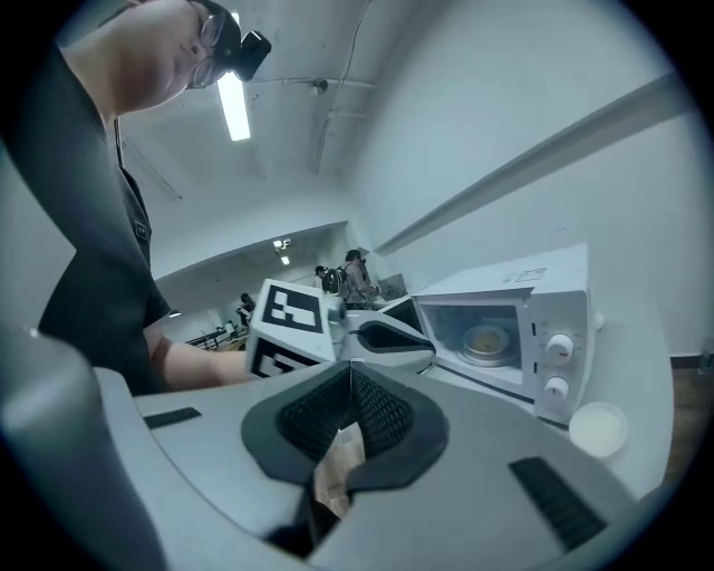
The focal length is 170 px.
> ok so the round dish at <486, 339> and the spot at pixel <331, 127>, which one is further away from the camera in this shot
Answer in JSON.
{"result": "spot at pixel <331, 127>"}
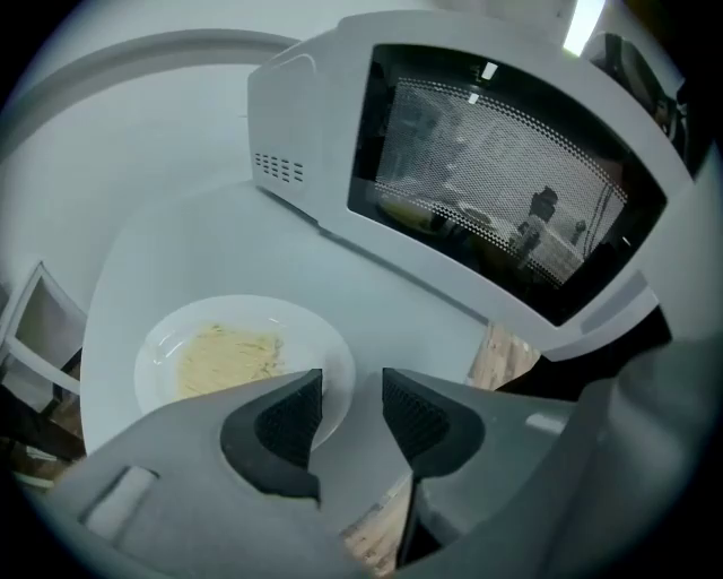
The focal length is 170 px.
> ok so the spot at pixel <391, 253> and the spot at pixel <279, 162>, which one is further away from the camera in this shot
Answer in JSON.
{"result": "spot at pixel <279, 162>"}
